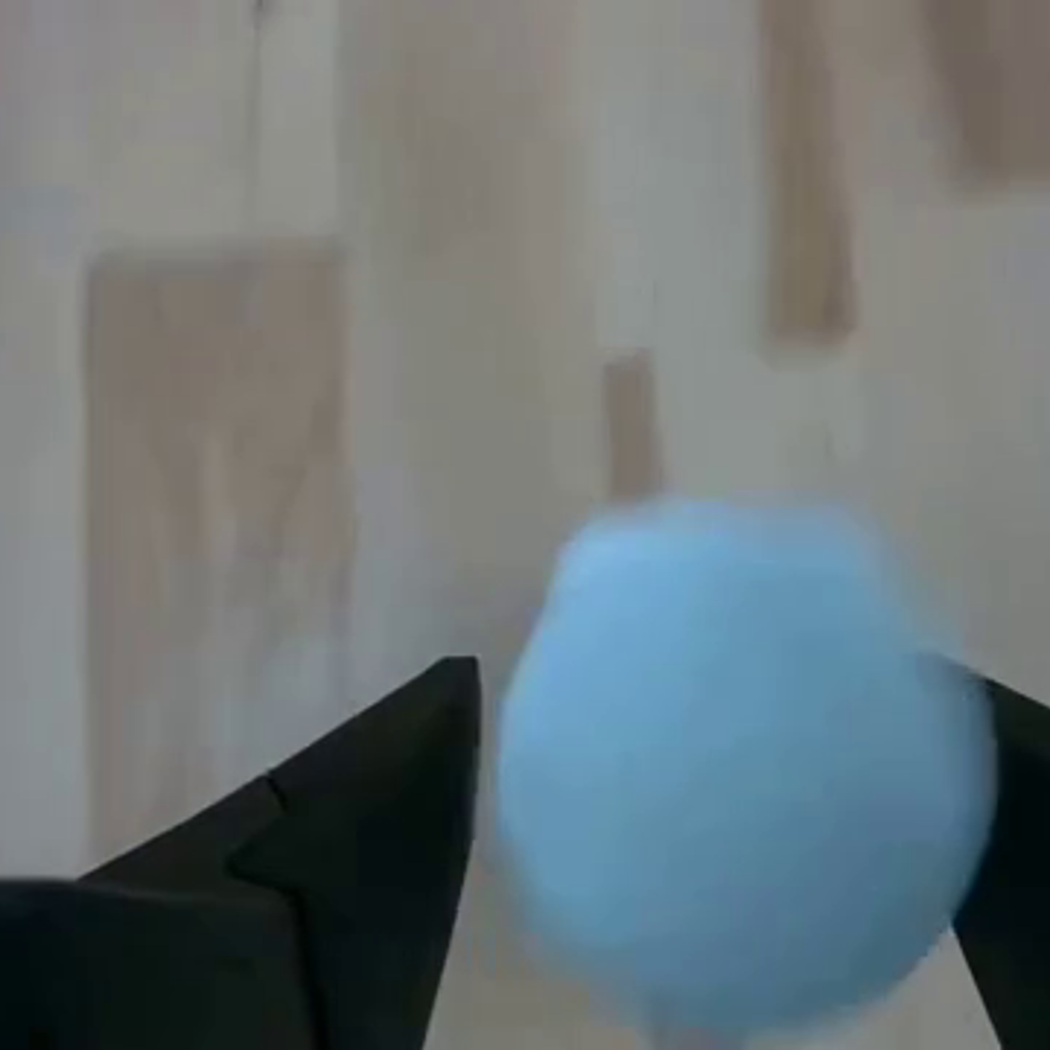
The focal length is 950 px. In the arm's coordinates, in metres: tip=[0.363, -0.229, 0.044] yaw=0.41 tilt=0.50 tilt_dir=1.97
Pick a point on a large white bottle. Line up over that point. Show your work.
Large white bottle: at (742, 765)
Going straight down, the gripper lands at: (685, 699)
Error right in the picture ≈ 0.002 m
Error up in the picture ≈ -0.004 m
Picture right, in the arm's axes = (cos(yaw), sin(yaw)) = (cos(0.41), sin(0.41)) = (0.917, 0.399)
Picture up, in the arm's axes = (-sin(yaw), cos(yaw)) = (-0.399, 0.917)
Move = error right · picture right + error up · picture up = 0.002 · (0.917, 0.399) + (-0.004) · (-0.399, 0.917) = (0.003, -0.003) m
Target = tip + move = (0.363, -0.229) + (0.003, -0.003) = (0.366, -0.232) m
Distance to move = √(0.003² + (-0.003)²) = 0.004 m
Lined up to begin with (within 0.02 m)? 0.004 < 0.02, so yes
